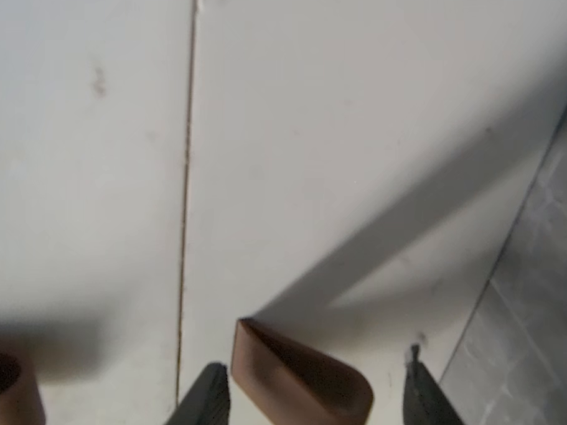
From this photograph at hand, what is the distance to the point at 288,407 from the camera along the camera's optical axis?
0.337 ft

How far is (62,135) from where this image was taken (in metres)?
0.07

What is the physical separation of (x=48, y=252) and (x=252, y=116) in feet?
0.16

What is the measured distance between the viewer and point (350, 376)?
0.348 ft

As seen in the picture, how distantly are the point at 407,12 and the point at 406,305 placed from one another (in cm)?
7.0

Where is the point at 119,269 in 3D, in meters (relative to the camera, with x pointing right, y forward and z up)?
(-0.034, 0.092, -0.010)

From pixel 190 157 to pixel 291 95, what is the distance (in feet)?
0.07

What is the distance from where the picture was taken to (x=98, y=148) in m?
0.08

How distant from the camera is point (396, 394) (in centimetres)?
13.3

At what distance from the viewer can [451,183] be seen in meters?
0.09

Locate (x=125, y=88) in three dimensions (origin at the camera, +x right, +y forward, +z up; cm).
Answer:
(-2.6, 7.0, 2.0)

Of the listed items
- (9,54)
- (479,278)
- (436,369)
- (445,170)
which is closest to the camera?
(9,54)

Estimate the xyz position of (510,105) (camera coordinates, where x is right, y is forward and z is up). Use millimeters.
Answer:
(47, 81, 21)

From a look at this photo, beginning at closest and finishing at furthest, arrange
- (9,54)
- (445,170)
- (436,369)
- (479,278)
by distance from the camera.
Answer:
(9,54) → (445,170) → (479,278) → (436,369)

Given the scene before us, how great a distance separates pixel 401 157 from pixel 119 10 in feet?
0.19

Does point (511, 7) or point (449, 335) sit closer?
point (511, 7)

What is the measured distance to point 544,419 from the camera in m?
0.09

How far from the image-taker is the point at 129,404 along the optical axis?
11.9 cm

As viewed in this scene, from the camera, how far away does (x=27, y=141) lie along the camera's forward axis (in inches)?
2.89

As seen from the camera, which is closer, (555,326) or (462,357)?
(555,326)

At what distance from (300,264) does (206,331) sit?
0.093 feet

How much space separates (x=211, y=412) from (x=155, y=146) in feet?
0.16

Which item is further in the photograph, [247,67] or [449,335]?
[449,335]
